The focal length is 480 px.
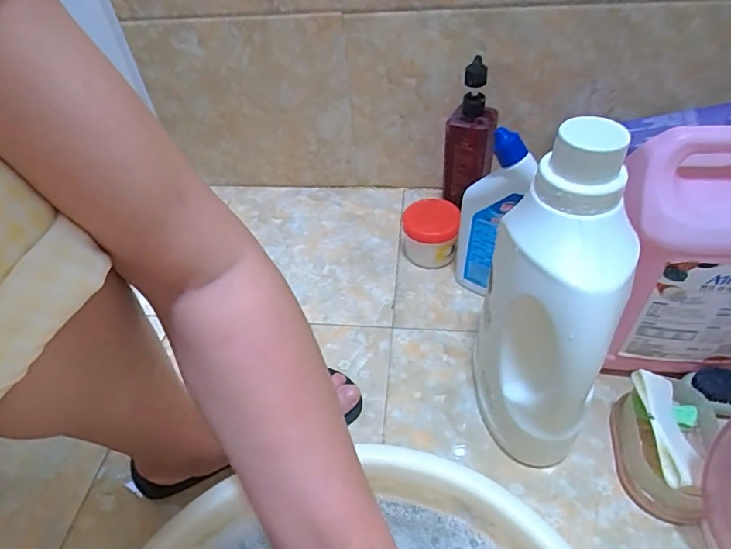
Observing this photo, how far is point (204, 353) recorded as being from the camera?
0.267 meters

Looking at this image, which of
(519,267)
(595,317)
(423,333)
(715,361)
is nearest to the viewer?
(595,317)

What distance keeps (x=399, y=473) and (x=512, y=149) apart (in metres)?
0.347

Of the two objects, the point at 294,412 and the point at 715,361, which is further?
the point at 715,361

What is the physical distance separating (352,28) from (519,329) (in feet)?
1.548

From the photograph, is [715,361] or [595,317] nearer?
[595,317]

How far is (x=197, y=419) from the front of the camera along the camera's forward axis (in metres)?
0.418

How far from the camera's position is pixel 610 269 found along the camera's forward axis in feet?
1.212

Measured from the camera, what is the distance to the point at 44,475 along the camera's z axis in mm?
521

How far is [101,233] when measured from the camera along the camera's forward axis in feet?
0.722

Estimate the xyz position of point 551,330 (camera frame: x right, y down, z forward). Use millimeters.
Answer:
(144, 43, 369)

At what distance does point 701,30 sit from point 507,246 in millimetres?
479

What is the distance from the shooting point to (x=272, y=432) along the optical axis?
270 mm

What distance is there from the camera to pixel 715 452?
0.398m

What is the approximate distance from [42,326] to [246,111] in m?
0.624

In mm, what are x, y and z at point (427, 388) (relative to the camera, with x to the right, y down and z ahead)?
(73, 132, 558)

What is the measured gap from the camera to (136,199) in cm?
21.5

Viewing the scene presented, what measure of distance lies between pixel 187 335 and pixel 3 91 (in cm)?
14.3

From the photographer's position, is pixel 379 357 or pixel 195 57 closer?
pixel 379 357

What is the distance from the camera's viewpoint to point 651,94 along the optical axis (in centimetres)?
64.6

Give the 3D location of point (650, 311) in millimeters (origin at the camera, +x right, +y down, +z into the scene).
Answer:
(275, 36, 461)

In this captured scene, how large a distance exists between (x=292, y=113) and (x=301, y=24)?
0.138m

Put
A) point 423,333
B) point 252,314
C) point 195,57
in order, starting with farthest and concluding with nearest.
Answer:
point 195,57, point 423,333, point 252,314
